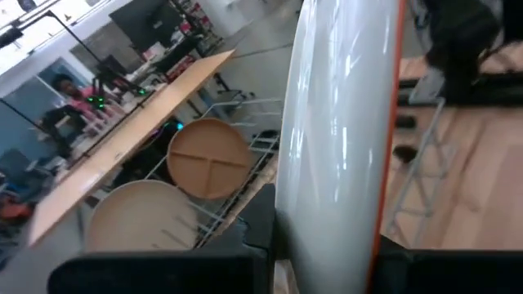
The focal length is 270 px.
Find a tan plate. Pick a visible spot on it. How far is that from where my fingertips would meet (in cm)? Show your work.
Where the fingertips would meet: pixel (288, 195), depth: about 11.0 cm
Tan plate: pixel (209, 156), depth: about 59.5 cm
Ahead = object depth - fingertip depth = 59.5 - 11.0 = 48.5 cm
Right of the fingertips: about -13.2 cm
Down from the fingertips: about -0.3 cm
Total distance = sqrt(ahead^2 + right^2 + down^2) = sqrt(48.5^2 + (-13.2)^2 + (-0.3)^2) = 50.3 cm
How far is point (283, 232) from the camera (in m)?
0.080
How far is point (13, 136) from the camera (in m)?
3.711
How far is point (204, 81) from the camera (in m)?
1.951
